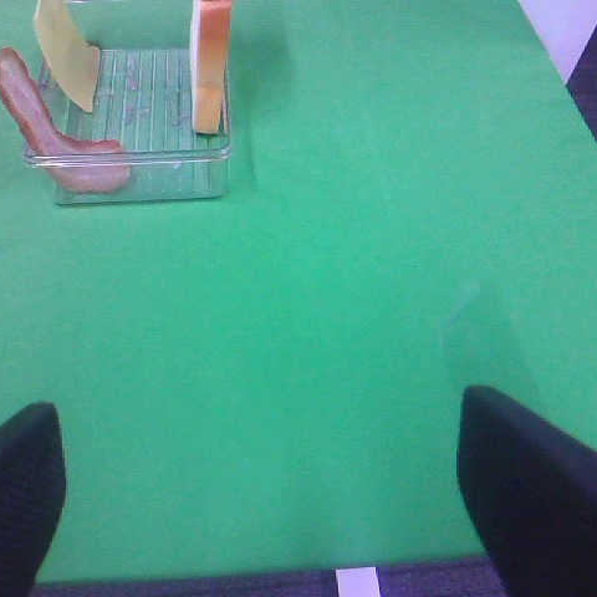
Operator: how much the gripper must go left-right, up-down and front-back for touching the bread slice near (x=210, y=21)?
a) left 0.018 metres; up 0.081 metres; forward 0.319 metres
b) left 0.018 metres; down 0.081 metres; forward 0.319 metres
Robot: a
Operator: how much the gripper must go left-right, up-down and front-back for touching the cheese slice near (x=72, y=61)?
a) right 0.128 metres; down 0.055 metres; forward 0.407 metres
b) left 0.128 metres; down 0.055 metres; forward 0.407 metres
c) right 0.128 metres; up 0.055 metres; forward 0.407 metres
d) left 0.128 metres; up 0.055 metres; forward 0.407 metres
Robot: d
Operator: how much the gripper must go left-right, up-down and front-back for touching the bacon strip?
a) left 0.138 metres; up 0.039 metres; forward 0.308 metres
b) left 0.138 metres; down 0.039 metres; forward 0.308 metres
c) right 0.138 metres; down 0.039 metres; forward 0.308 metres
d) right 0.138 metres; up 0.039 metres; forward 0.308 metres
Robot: a
